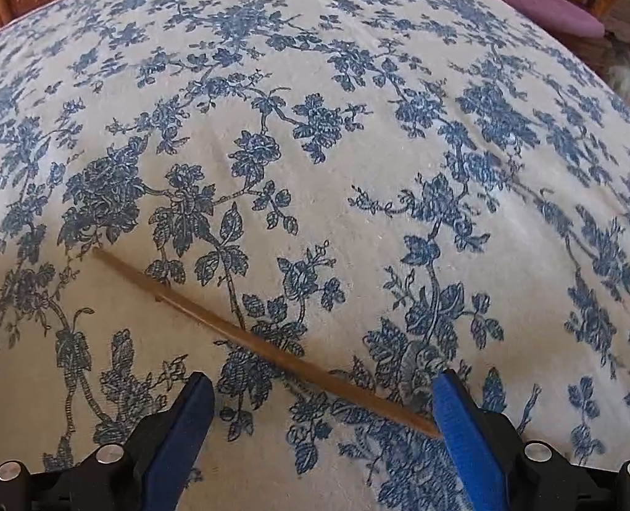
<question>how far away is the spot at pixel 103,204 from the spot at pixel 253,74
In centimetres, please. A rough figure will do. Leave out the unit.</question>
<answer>12</answer>
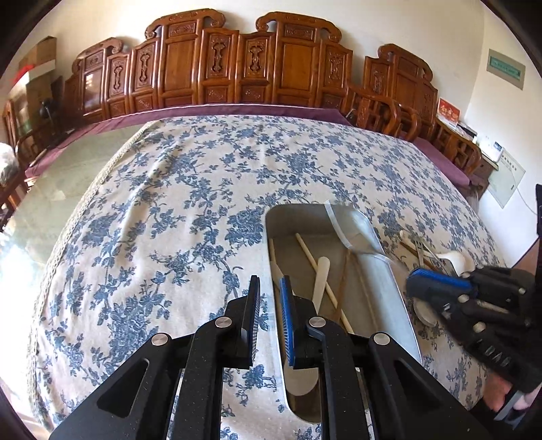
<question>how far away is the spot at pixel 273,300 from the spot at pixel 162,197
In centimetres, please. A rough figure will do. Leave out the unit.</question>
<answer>23</answer>
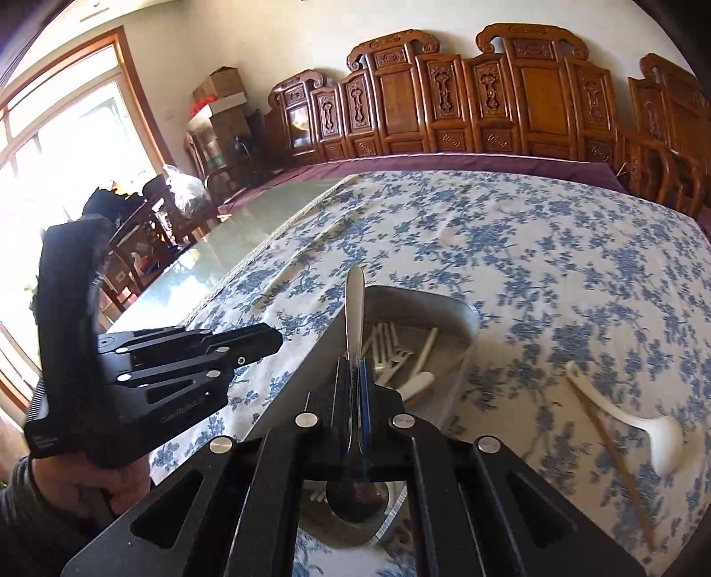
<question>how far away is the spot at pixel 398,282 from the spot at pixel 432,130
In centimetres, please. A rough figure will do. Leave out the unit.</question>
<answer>112</answer>
